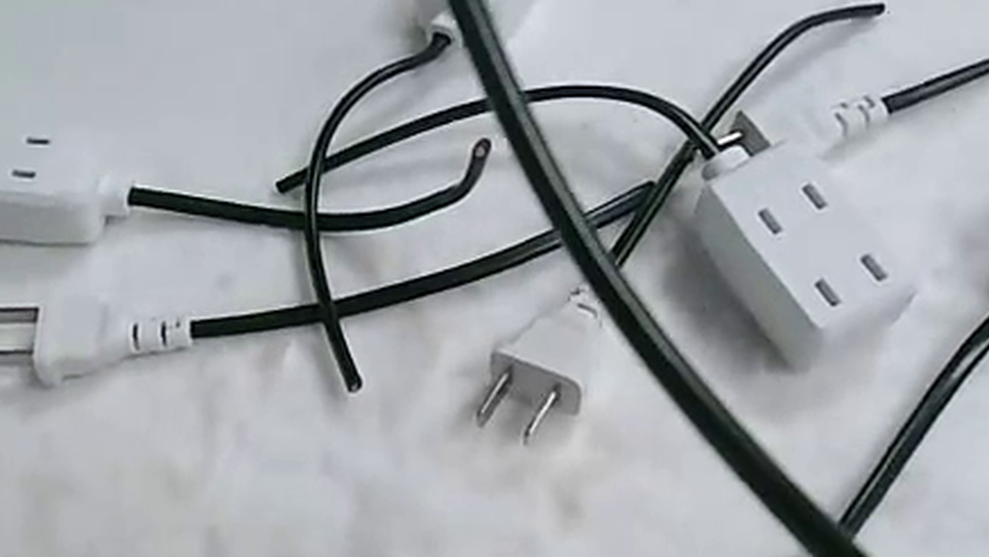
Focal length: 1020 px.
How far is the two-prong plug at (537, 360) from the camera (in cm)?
23.4
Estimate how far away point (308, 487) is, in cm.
23.9
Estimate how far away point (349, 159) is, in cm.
28.6
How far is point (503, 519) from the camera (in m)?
0.230
